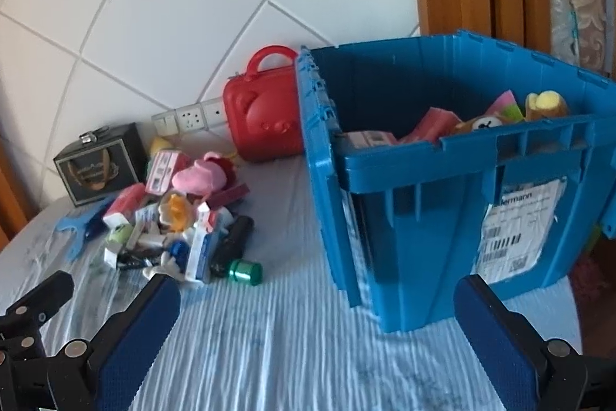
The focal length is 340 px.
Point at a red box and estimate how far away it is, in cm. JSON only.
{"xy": [262, 106], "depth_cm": 80.9}
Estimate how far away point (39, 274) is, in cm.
59.4
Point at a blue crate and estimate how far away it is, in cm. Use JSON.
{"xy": [415, 203], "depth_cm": 27.1}
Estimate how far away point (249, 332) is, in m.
0.450
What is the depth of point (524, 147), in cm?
24.3
